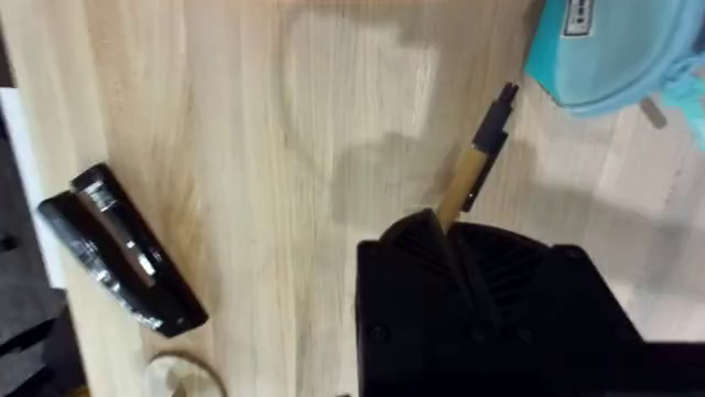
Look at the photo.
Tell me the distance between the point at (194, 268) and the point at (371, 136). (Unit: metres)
Close to 0.224m.

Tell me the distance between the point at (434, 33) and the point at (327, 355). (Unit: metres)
Close to 0.306m.

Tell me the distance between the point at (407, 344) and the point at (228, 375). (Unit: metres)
Close to 0.386m.

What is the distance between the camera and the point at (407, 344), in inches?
It's roughly 4.6in from the lens.

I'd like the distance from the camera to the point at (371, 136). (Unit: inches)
Roughly 12.3in.

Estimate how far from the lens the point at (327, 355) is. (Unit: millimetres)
Depth: 399mm.

